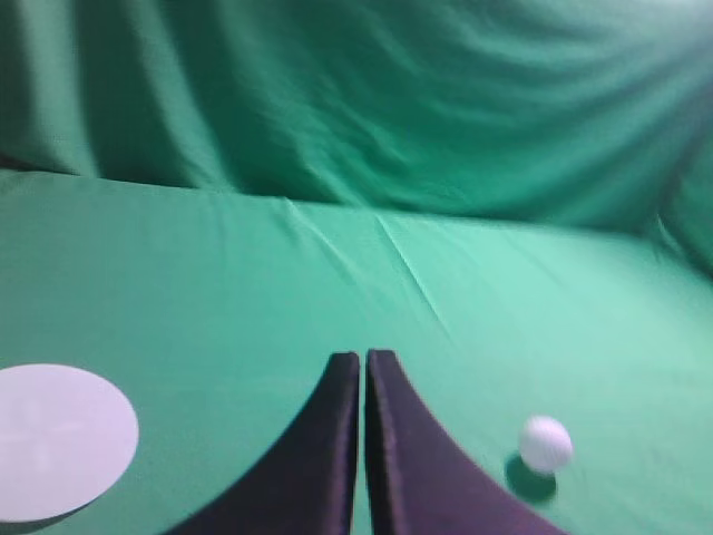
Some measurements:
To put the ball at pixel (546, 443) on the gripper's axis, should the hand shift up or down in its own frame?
Down
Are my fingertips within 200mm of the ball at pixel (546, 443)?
Nope
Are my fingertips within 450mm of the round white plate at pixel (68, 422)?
Yep
